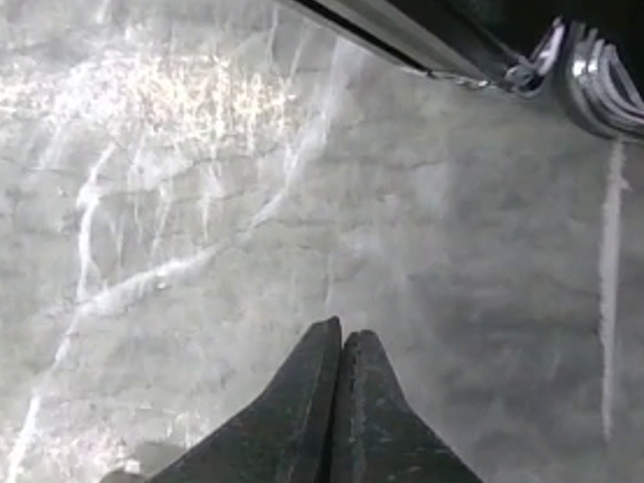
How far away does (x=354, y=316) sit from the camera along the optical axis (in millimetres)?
190

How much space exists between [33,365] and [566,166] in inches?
4.65

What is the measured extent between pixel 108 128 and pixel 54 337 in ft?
0.147

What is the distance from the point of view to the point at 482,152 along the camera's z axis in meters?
0.185

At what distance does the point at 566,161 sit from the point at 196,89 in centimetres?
7.7

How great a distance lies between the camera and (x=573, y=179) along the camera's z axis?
0.606 ft

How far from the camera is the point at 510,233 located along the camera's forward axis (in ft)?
0.612

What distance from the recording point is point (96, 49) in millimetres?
186

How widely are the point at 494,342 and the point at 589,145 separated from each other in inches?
1.79

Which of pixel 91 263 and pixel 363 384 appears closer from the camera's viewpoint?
pixel 363 384

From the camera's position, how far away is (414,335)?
190 mm

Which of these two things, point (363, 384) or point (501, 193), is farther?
point (501, 193)

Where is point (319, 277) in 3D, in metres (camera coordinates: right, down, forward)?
(0.000, 0.007, 0.189)

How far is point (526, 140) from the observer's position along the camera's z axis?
18.4 centimetres

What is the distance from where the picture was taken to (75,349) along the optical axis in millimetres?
193

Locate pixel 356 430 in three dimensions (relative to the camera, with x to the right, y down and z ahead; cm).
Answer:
(0.4, 2.0, 9.8)

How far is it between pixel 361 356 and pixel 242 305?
0.068m

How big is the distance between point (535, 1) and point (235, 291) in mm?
88

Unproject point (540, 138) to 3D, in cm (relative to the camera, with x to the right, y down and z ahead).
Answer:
(4.5, -2.1, 18.4)

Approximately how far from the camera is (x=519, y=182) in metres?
0.185
